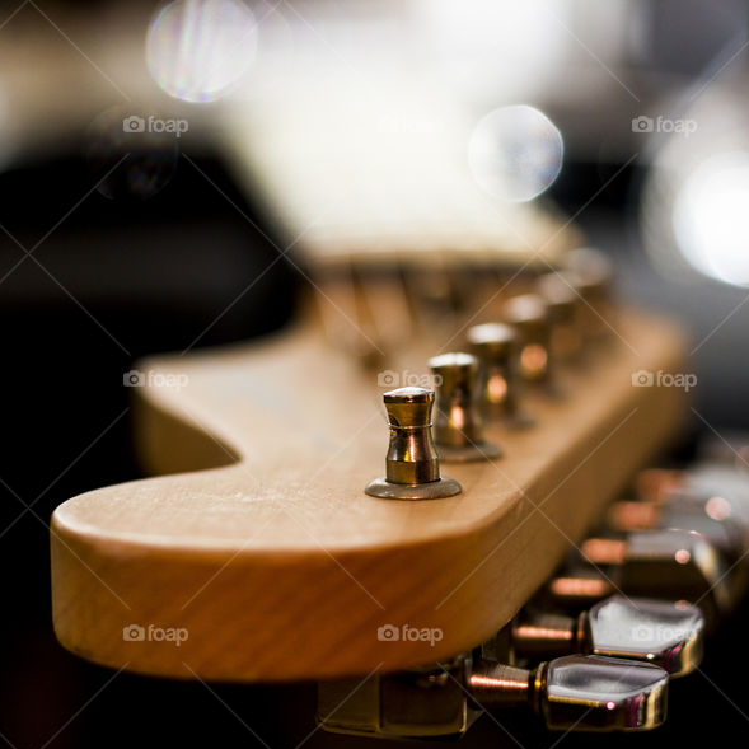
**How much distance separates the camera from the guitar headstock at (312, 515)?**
18.3 centimetres

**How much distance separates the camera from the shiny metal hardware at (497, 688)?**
19.0 centimetres

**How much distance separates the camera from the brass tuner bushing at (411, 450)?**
19.3 centimetres

